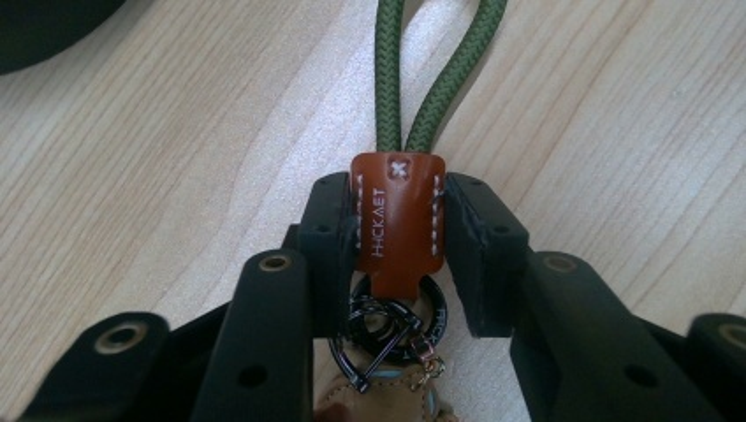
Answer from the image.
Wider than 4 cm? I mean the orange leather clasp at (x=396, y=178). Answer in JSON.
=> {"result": false}
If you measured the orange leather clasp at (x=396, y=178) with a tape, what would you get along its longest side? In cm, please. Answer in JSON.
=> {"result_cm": 3.4}
